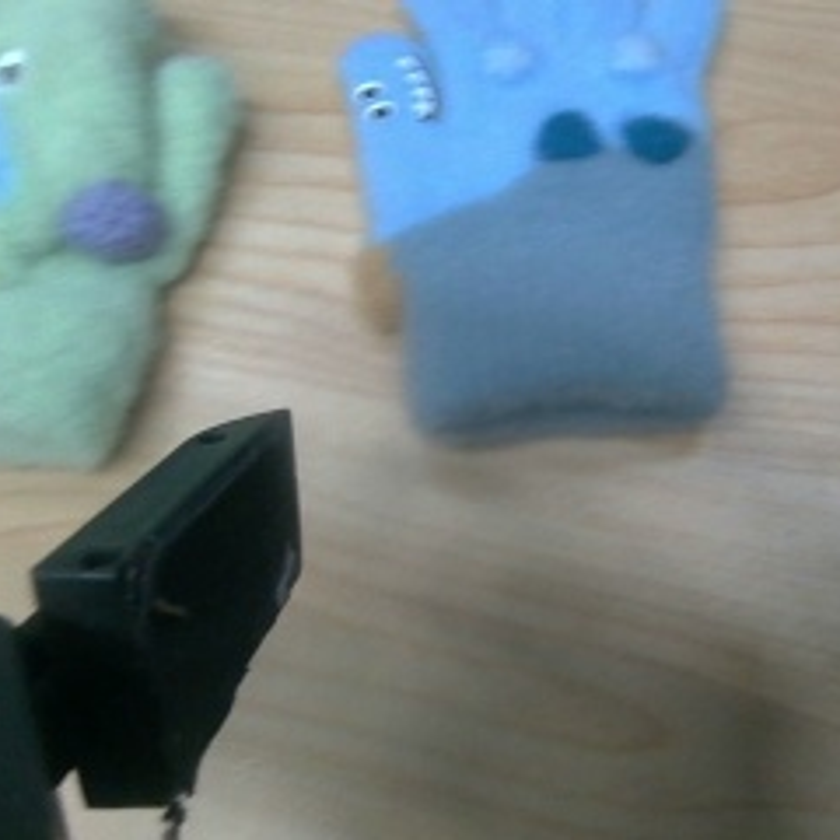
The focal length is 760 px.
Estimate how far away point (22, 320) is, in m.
0.130
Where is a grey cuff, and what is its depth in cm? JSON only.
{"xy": [558, 211], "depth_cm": 14.3}
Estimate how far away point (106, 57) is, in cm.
14.7
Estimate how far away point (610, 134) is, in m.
0.154
